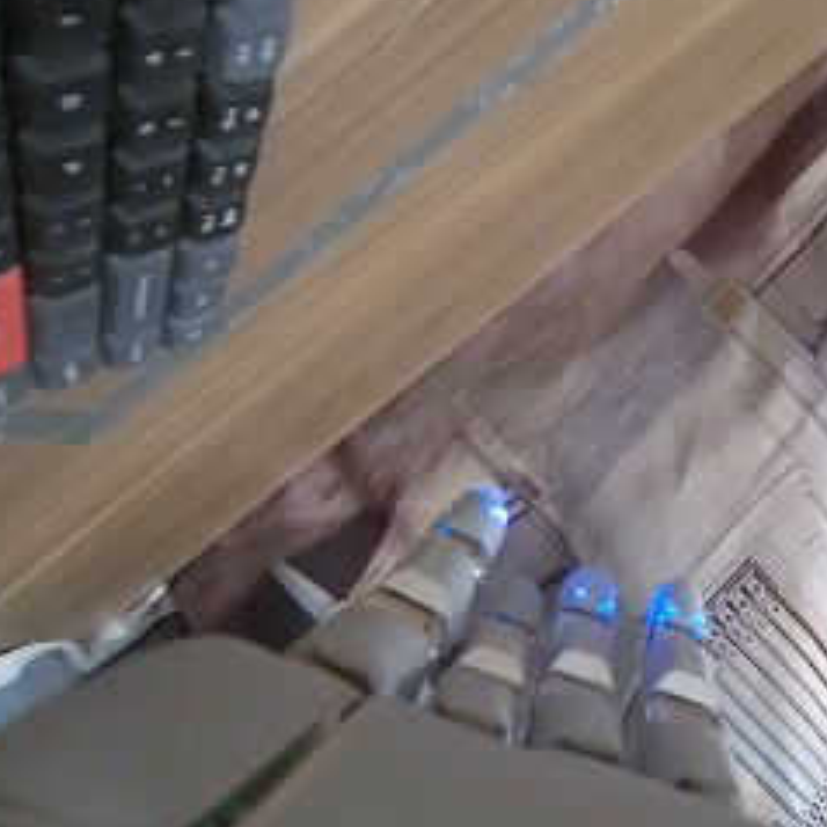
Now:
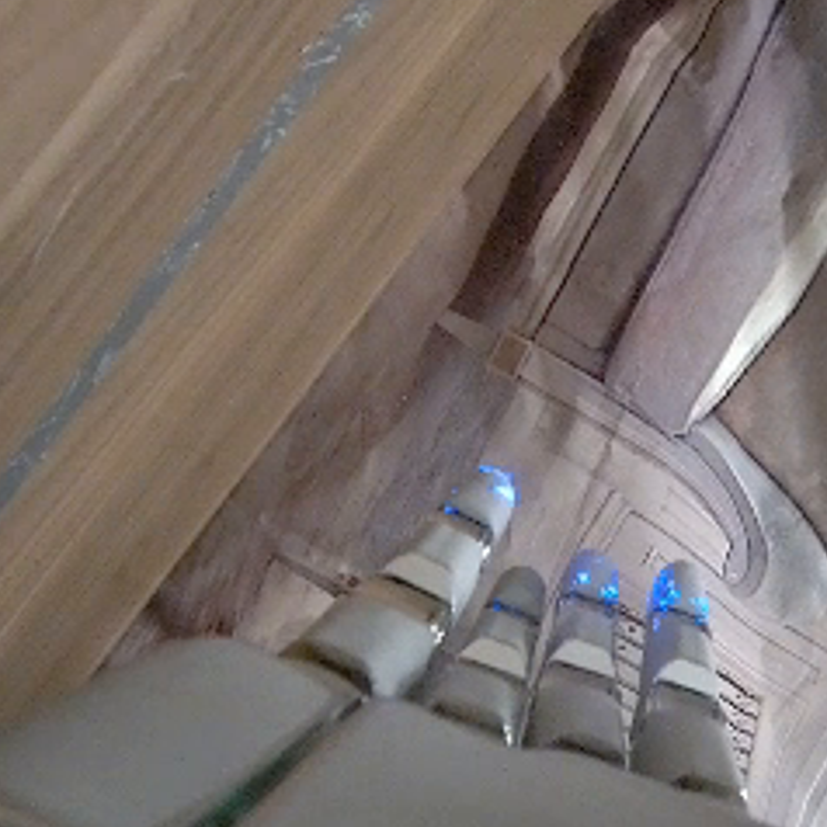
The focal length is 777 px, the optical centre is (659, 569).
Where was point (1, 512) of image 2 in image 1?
[272, 291]
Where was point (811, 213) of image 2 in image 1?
out of view
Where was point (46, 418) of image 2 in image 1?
[338, 212]
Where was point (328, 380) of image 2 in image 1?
[550, 284]
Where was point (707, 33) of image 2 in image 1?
out of view
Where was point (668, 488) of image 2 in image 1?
out of view
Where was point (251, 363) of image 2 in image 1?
[501, 236]
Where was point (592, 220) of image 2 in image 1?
out of view
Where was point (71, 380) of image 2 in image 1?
[368, 182]
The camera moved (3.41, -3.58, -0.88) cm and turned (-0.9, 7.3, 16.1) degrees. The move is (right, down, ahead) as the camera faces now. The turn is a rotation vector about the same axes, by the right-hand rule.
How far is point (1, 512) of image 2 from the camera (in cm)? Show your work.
Match in image 1: (272, 291)
Lens distortion: small, but non-square pixels can throw off triangulation
Depth ≈ 30.0 cm
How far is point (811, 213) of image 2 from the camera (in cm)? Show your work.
Match in image 1: out of view, so can't triangulate
Depth ≈ 58.2 cm
